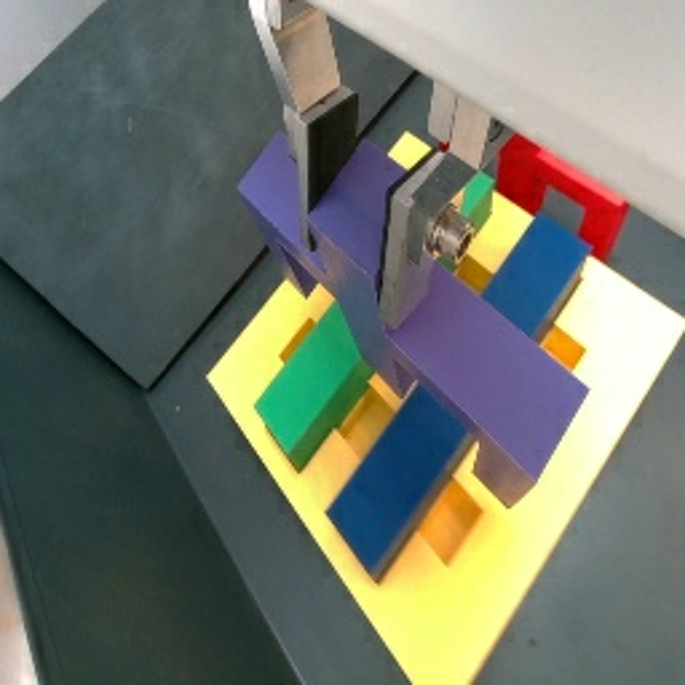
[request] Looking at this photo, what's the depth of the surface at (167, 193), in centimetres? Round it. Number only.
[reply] 38
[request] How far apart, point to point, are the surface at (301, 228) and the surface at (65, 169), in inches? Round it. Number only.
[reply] 12
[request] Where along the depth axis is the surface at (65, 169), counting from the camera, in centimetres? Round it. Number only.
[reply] 35
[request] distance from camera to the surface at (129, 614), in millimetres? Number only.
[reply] 230
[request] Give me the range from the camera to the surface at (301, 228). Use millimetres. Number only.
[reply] 170
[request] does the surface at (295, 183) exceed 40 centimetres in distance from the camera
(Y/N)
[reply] N
